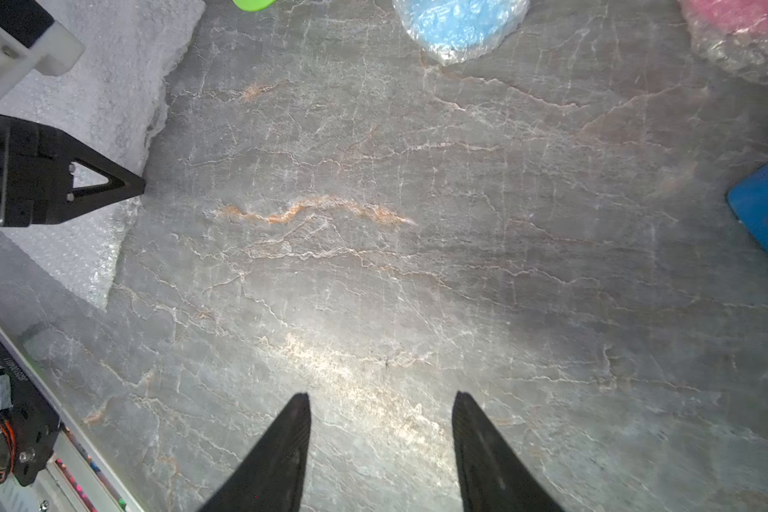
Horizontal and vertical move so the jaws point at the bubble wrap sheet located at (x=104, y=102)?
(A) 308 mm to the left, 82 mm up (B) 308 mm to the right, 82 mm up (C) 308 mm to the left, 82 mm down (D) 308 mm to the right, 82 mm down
(A)
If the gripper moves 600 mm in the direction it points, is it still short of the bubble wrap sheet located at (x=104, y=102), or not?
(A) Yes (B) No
(B)
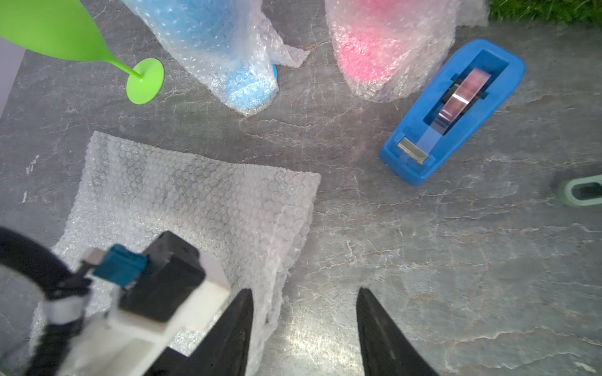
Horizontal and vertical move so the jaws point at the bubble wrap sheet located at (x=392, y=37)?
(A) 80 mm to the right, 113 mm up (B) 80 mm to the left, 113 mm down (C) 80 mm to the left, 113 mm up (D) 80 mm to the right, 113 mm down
(A)
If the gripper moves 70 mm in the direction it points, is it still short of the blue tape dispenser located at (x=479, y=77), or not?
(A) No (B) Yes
(B)
